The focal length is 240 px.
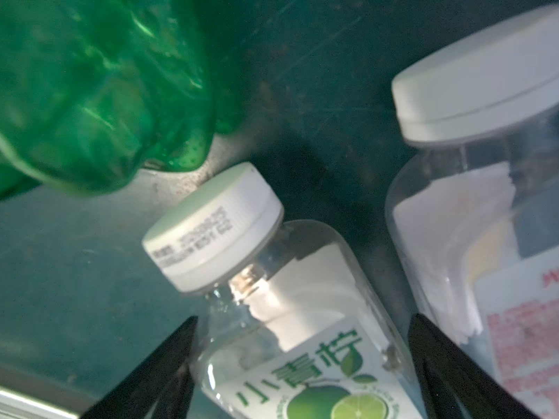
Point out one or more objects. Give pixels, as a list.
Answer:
- clear lime-label bottle [292, 308]
- green bottle [74, 91]

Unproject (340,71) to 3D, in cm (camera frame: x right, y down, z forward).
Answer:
(2.2, -4.7, 8.0)

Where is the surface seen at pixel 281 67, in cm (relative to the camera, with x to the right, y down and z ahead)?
(0.1, -4.8, 8.1)

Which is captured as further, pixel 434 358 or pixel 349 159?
pixel 349 159

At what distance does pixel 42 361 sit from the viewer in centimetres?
14.3

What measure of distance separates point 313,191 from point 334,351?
2.14 inches

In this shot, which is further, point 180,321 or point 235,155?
point 180,321

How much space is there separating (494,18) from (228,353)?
139 mm

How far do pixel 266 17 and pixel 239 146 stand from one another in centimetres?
4.2

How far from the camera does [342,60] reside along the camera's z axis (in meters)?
0.079

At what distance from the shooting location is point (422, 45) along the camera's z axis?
75 mm

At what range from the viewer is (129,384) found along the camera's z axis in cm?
7.4

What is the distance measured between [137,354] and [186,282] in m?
0.103

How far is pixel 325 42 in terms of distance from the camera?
77 mm

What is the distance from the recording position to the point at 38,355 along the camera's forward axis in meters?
0.141

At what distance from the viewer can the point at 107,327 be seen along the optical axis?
5.21 inches

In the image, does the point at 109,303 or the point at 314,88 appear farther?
the point at 109,303

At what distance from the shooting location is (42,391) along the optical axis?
6.04 inches
